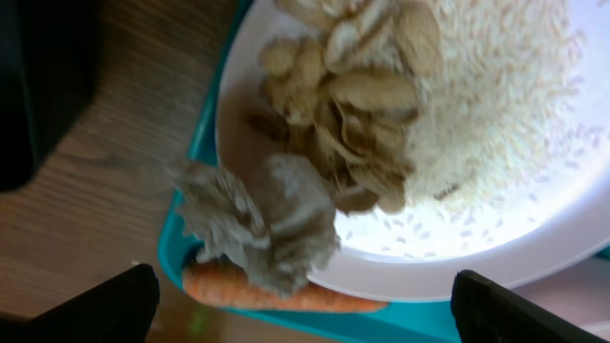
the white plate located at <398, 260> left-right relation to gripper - Right
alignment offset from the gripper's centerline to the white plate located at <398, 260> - Right 5.5 centimeters / down 5.3 centimeters
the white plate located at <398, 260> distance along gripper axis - 6.8 centimeters
